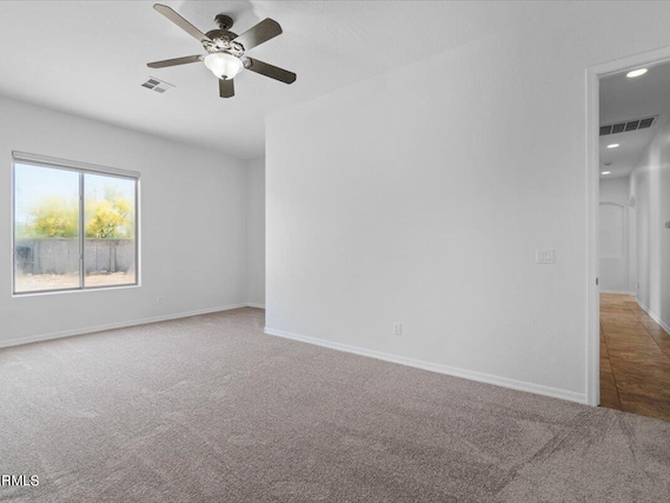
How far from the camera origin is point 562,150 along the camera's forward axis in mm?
2808

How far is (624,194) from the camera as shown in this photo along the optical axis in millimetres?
8833

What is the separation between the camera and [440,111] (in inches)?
134

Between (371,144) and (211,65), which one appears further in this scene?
(371,144)

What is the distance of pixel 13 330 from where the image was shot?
4.33m

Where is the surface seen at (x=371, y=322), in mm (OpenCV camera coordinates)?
(392, 763, 3923)

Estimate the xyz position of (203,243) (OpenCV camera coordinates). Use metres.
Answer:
(-2.38, -0.15, 6.52)

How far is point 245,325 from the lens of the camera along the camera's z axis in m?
5.43

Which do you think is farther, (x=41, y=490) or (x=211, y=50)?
(x=211, y=50)

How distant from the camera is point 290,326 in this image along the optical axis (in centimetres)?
470

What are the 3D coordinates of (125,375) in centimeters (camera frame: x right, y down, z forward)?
(-192, 113, 331)

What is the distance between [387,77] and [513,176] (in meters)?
1.67

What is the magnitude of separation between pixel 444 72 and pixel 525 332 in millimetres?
2415

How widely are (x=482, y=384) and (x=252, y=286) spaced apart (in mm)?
5087

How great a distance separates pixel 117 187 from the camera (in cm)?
546

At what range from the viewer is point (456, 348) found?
3.32 meters

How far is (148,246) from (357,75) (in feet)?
13.5

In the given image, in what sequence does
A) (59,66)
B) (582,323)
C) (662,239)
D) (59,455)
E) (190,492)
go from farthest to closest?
(662,239)
(59,66)
(582,323)
(59,455)
(190,492)

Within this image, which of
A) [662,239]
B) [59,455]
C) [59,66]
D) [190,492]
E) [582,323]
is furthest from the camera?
[662,239]

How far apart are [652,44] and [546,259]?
1602 millimetres

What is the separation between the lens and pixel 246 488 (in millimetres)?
1741

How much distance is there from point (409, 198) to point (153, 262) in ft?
14.1

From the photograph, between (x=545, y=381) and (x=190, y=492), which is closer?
(x=190, y=492)
